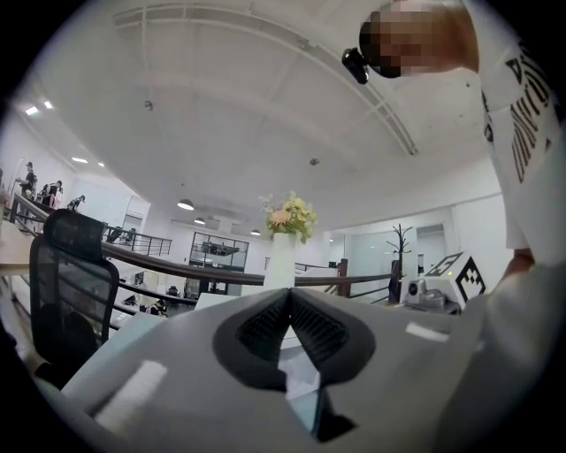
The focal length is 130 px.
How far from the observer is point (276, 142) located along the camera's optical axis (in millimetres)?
2618

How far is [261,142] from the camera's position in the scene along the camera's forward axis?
103.05 inches

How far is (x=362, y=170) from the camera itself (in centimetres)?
306.2

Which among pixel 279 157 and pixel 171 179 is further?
pixel 171 179

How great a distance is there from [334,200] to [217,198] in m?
4.25

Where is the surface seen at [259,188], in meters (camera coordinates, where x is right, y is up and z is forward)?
(-0.854, 1.179, 4.203)

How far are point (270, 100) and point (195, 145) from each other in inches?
80.50

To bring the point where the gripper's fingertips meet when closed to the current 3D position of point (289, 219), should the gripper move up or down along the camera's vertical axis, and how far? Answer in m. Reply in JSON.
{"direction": "up", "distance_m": 0.066}

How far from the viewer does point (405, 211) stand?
7.112 feet

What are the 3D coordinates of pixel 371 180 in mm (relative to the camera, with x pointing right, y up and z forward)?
(2110, 1087, 2861)

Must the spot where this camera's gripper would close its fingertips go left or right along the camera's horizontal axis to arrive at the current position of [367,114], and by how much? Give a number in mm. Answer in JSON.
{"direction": "right", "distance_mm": 1401}

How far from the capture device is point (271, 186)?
4.09 metres

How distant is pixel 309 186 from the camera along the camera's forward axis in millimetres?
3958

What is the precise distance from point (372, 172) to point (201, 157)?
4370mm

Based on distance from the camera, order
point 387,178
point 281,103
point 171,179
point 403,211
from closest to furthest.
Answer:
point 281,103
point 403,211
point 387,178
point 171,179

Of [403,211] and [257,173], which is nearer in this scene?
[403,211]

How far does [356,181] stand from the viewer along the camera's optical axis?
125.58 inches

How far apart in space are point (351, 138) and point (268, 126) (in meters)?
1.67

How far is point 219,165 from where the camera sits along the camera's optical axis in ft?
10.48

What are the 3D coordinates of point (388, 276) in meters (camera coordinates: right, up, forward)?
(1.628, -0.830, 1.729)

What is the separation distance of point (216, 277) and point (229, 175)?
360.1 cm

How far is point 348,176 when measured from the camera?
133.90 inches

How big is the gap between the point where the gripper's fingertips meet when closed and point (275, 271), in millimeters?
266

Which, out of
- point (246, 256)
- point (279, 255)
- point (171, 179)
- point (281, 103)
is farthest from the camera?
point (246, 256)

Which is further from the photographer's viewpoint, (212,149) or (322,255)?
(322,255)

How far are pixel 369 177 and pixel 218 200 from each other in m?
5.14

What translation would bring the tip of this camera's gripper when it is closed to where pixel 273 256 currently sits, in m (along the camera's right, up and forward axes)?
(-0.043, -0.039, 0.269)
